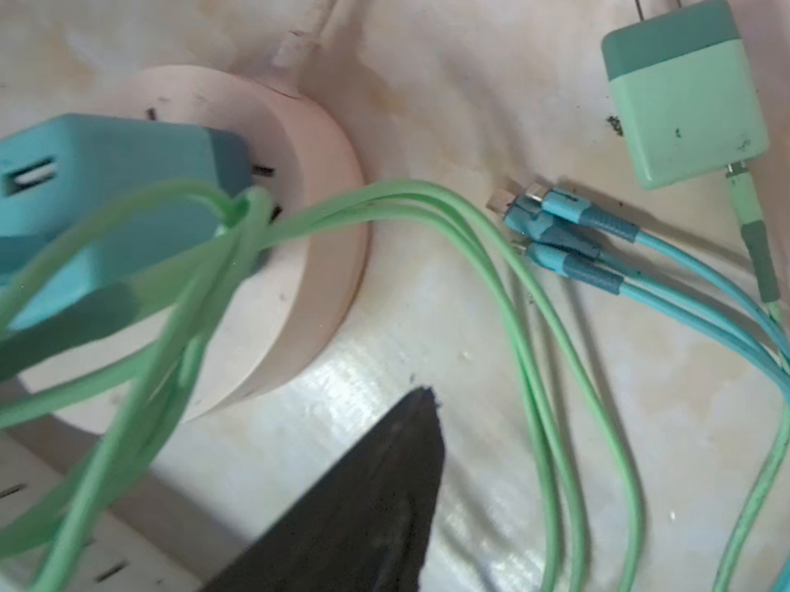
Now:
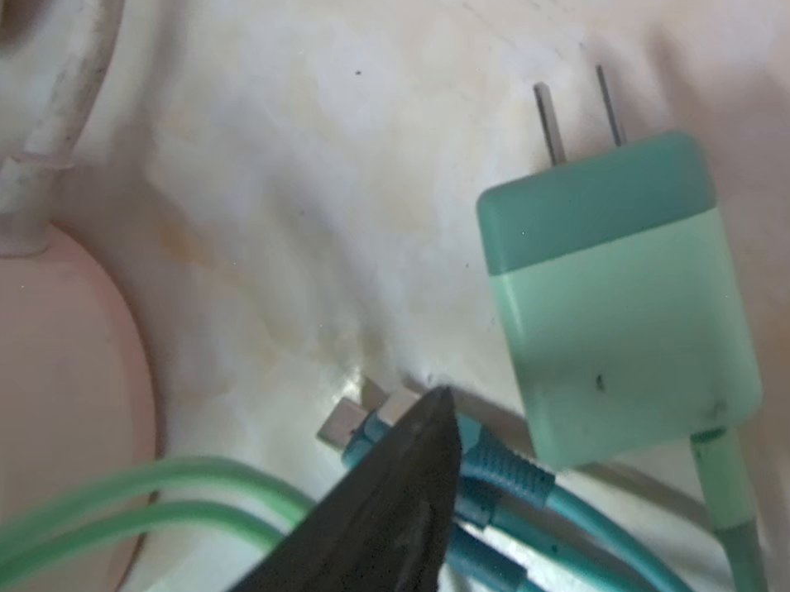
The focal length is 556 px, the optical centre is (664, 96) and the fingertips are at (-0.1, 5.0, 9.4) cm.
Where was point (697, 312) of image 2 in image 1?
[733, 91]
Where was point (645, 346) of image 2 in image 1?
[703, 111]
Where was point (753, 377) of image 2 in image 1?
[763, 131]
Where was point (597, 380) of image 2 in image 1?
[676, 132]
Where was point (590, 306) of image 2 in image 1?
[670, 91]
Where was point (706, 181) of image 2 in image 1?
[735, 25]
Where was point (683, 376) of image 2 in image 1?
[726, 127]
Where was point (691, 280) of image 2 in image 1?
[729, 74]
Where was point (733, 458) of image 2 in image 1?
[751, 186]
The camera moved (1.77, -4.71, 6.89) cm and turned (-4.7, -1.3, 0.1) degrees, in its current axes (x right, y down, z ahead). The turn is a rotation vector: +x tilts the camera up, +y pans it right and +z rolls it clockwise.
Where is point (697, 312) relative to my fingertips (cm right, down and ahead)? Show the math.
Same point in image 1: (733, 91)
Lens distortion: small
Without the rotation = (733, 91) rotated by (4.7, 1.3, -0.1) degrees = (746, 45)
Disparity in y = 45 - 312 = -267 px
Pixels from centre = 45 - 96 = -51 px
Depth = (focal length * move down - pixels from centre * move ahead) / disparity = (556 * (-4.71) - (-51) * 6.89) / (-267) = (-2618.76 - (-351.39)) / (-267) = -2267.37 / (-267) = 8.5 cm
Right of the camera: about 0.5 cm
Down from the camera: about 3.1 cm
Offset = (right, down, depth) - fingertips = (0.5, 3.1, 8.5) - (-0.1, 5.0, 9.4) = (0.6, -1.9, -0.9) cm
Between the fingers? no
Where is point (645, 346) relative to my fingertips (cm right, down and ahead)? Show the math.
Same point in image 1: (703, 111)
Lens distortion: small
Without the rotation = (703, 111) rotated by (4.7, 1.3, -0.1) degrees = (716, 65)
Disparity in y = 65 - 346 = -281 px
Pixels from centre = 65 - 96 = -31 px
Depth = (focal length * move down - pixels from centre * move ahead) / disparity = (556 * (-4.71) - (-31) * 6.89) / (-281) = (-2618.76 - (-213.59)) / (-281) = -2405.17 / (-281) = 8.6 cm
Right of the camera: about -0.3 cm
Down from the camera: about 3.6 cm
Offset = (right, down, depth) - fingertips = (-0.3, 3.6, 8.6) - (-0.1, 5.0, 9.4) = (-0.2, -1.4, -0.8) cm
Between the fingers? maybe
